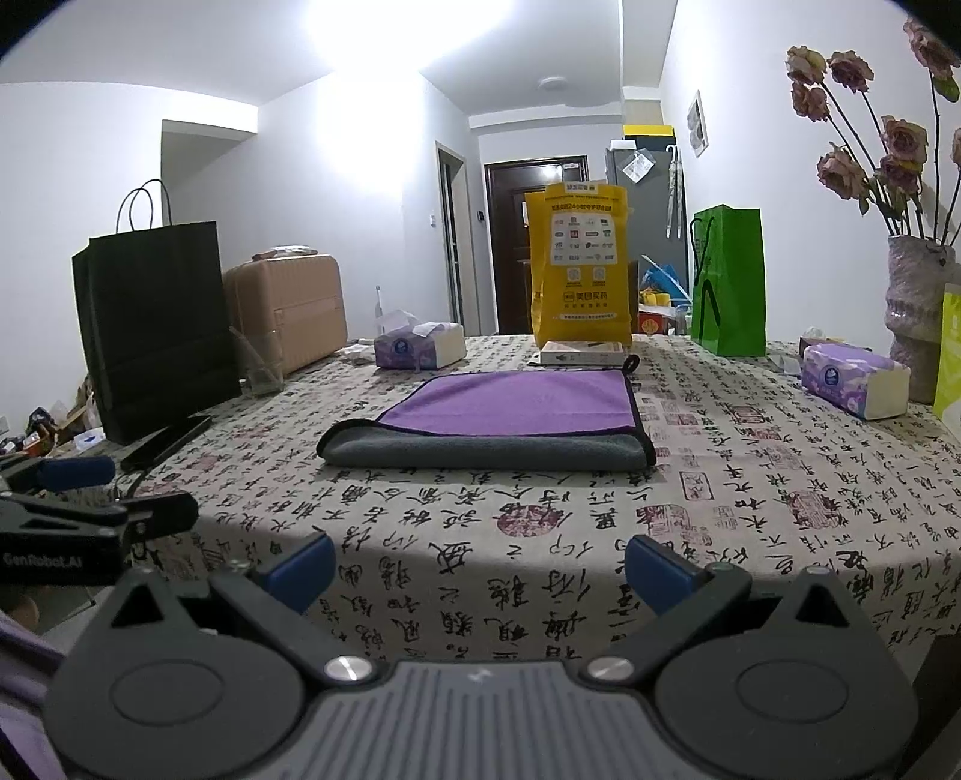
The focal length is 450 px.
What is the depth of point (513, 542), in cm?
27.5
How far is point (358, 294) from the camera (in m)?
3.188
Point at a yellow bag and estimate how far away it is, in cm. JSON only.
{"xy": [578, 220], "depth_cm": 69.7}
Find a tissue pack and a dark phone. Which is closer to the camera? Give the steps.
Tissue pack: pixel (428, 345), depth ~ 72.4 cm
Dark phone: pixel (155, 450), depth ~ 46.1 cm
Compare the depths: 46.1 < 72.4
Answer: dark phone
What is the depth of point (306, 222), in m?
3.057
